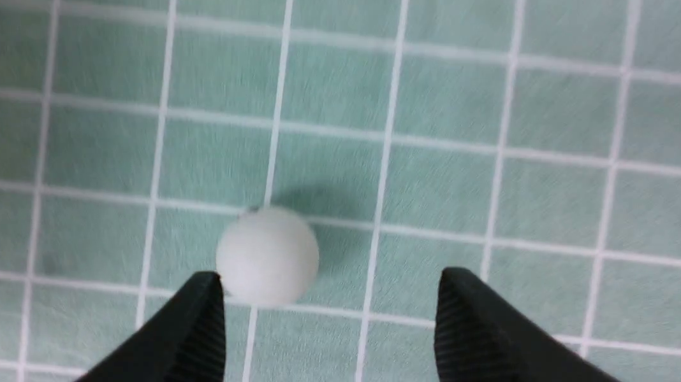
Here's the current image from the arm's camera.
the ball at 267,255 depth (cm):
22
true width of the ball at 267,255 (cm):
4
